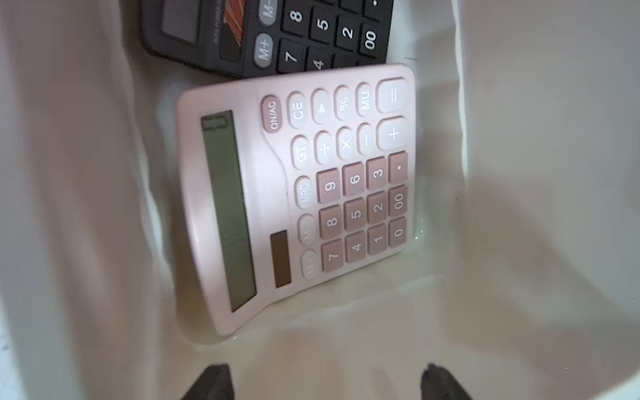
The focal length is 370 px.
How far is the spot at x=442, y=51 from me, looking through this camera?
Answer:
24.8 cm.
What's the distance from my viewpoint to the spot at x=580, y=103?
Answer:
17.2 cm.
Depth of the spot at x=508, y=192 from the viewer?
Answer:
21.9 cm.
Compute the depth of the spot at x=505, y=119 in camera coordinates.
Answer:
21.2 cm.
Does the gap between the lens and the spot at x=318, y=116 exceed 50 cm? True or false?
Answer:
False.
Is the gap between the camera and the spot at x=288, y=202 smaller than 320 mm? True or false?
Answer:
True.
